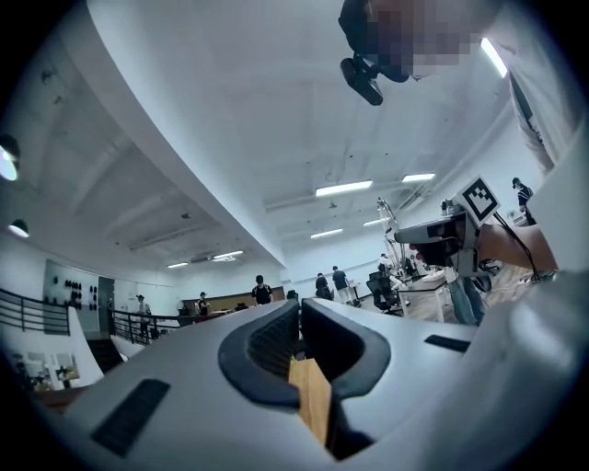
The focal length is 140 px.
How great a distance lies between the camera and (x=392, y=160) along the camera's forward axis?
310.1cm

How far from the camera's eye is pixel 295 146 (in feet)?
7.910

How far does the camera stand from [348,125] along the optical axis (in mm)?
2155

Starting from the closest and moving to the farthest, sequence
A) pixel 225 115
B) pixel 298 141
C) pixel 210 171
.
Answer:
pixel 210 171
pixel 225 115
pixel 298 141

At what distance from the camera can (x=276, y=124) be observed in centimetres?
194.4

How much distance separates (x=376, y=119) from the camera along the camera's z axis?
6.711 ft

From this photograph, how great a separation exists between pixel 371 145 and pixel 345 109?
1.158 m

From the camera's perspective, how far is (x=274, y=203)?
3770 millimetres

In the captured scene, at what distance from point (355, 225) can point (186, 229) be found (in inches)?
242.76

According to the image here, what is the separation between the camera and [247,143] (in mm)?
2109

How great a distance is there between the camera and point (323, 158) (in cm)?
279.8

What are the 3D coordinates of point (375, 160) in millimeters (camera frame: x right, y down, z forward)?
(1988, -1883, 3048)

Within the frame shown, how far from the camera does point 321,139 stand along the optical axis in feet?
7.765

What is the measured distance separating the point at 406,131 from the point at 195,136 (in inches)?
156.72

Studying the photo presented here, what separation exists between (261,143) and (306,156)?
947 mm

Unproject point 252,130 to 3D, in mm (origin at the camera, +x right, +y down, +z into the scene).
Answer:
(-735, -1717, 1926)

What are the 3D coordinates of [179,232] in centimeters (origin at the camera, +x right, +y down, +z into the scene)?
(-332.8, -4.7, 323.2)

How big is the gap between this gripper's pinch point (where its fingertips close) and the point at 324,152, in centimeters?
314.7

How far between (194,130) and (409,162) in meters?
5.019

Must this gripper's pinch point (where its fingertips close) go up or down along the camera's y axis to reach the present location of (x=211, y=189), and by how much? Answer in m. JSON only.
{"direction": "up", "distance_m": 0.456}

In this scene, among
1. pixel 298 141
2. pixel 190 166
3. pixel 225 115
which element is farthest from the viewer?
pixel 298 141

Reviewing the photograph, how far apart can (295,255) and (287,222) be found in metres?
1.681

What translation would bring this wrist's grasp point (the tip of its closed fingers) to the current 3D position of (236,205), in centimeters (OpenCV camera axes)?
(-79.5, -42.0, 157.8)

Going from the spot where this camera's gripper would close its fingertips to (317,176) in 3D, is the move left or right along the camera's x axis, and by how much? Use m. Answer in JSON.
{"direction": "right", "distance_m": 0.501}

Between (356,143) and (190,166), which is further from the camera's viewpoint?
(356,143)

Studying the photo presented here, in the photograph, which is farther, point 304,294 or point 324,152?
point 304,294

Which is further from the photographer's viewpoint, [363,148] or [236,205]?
[363,148]
